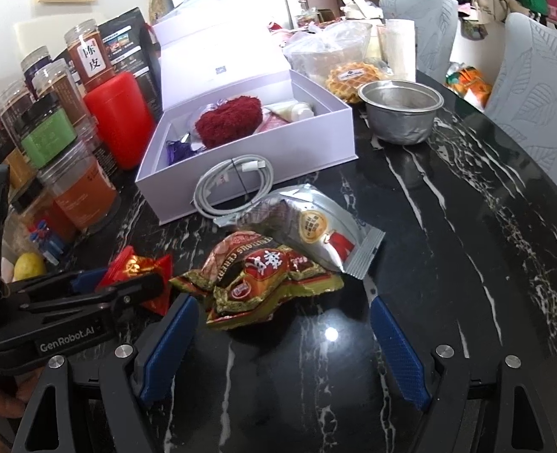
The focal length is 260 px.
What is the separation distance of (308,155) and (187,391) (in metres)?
0.23

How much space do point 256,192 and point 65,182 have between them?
0.24 meters

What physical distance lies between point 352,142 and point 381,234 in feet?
0.38

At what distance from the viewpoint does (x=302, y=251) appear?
0.16 m

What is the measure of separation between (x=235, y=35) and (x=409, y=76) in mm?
337

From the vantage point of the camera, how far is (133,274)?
0.574 feet

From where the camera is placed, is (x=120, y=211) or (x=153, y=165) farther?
(x=120, y=211)

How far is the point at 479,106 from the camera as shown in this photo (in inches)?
50.96

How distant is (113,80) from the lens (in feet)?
0.96

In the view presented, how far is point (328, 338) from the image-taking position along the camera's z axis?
0.15 metres

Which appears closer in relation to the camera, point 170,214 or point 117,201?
point 170,214

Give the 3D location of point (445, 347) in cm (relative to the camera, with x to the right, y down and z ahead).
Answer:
(5.7, 4.2, 7.0)

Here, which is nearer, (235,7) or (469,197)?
(469,197)

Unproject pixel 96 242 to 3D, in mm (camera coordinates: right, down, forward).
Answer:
(-233, 21, 277)

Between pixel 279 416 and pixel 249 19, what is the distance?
62.8cm

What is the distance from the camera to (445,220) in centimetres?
18.6

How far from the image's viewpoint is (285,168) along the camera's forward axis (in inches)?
10.01

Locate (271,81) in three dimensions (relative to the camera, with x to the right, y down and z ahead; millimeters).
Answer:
(-12, -240, 387)

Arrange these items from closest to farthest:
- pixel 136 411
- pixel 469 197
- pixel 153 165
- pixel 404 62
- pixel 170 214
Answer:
1. pixel 136 411
2. pixel 469 197
3. pixel 170 214
4. pixel 153 165
5. pixel 404 62

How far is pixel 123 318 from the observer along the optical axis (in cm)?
19.2

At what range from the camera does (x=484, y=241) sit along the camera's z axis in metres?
0.16

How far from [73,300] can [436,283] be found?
0.23 m

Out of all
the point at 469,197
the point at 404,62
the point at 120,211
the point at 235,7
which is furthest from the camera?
the point at 235,7
